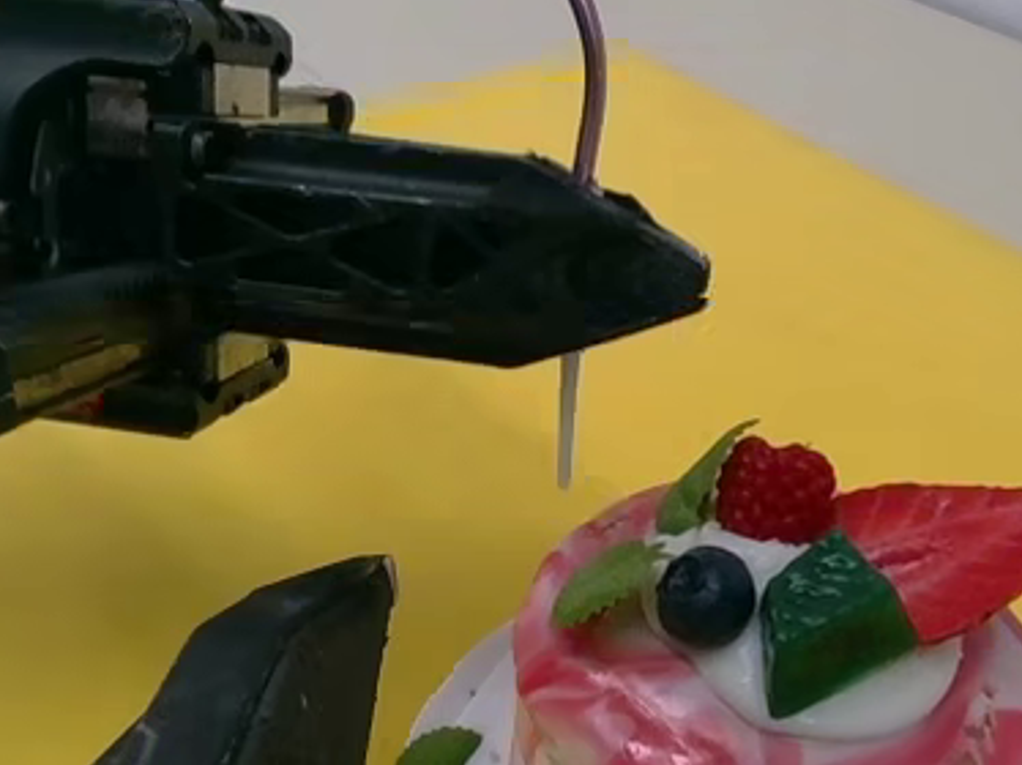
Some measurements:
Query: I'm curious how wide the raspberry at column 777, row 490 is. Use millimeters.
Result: That'd be about 17 millimeters.
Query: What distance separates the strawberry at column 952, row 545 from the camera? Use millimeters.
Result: 154 millimeters from the camera.
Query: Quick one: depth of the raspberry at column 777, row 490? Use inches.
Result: 6.3 inches from the camera.
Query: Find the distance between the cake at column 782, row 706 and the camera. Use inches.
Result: About 5.7 inches.
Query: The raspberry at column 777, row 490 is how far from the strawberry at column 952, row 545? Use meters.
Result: ~0.027 meters
